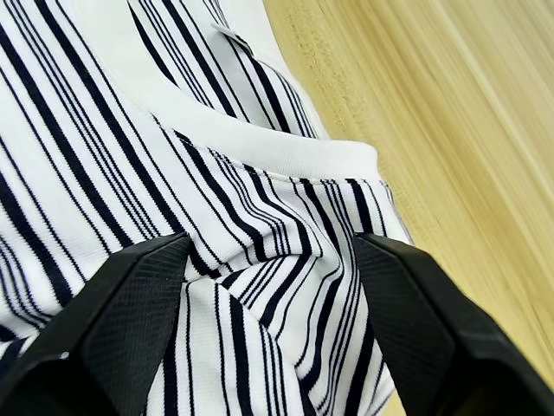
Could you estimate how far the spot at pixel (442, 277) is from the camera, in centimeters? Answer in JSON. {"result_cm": 6.3}
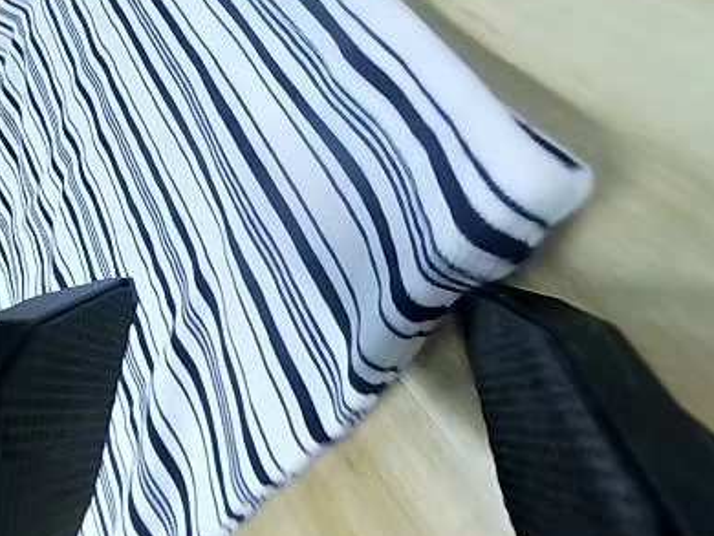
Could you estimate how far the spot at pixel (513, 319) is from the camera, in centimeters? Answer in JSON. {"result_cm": 7.8}
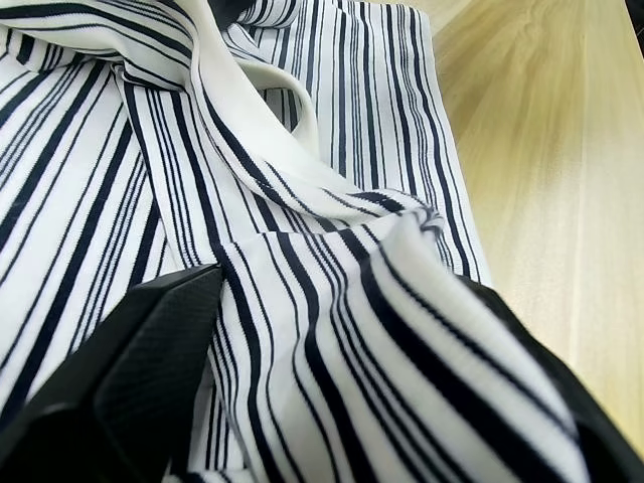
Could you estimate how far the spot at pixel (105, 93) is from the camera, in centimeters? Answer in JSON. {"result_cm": 12.7}
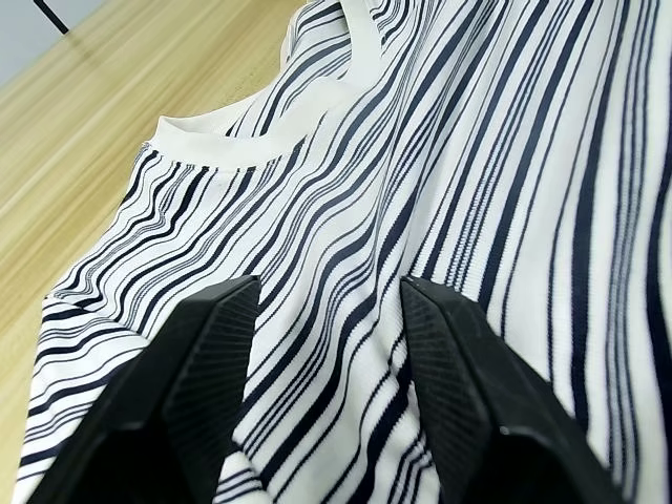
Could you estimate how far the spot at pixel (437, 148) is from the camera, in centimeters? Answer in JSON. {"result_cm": 12.0}
